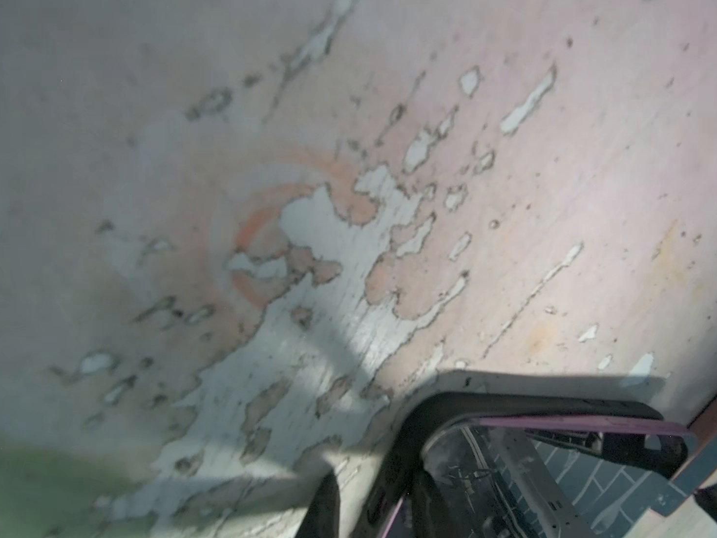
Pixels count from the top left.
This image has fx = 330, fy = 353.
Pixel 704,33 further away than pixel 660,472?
No.
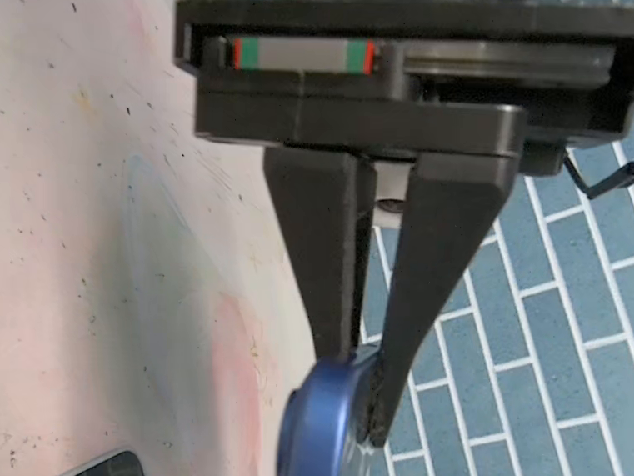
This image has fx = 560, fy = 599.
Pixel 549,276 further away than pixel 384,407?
Yes.
